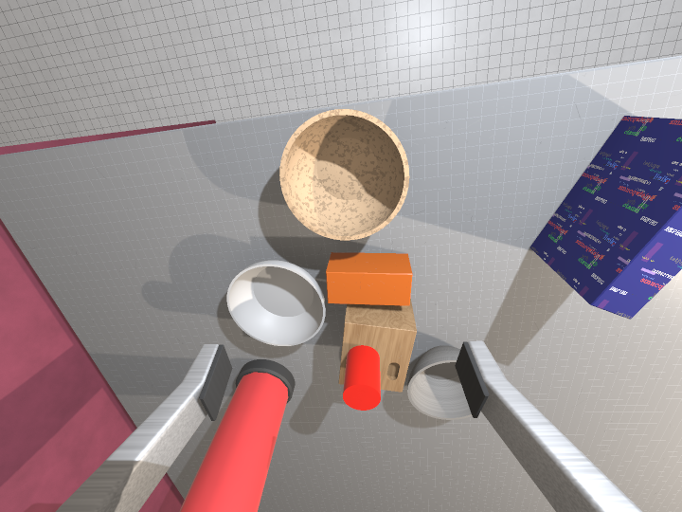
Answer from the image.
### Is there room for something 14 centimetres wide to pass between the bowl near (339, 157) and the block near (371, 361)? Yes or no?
No.

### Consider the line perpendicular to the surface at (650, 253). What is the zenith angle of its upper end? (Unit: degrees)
0°.

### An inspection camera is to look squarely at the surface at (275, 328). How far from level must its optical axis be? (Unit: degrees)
31°.

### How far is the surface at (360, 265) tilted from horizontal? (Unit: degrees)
90°.

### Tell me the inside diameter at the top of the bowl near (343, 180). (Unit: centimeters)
11 centimetres.

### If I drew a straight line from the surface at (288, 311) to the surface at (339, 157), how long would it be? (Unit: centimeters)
21 centimetres.

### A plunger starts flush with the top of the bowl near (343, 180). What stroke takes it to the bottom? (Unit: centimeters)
5 centimetres.

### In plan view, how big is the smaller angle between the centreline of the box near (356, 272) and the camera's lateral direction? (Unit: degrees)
2°.

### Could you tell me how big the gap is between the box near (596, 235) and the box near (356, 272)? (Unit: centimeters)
14 centimetres.

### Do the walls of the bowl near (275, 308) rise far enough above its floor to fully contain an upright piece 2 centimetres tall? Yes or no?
Yes.

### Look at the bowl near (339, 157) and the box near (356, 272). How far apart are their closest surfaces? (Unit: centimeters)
4 centimetres.

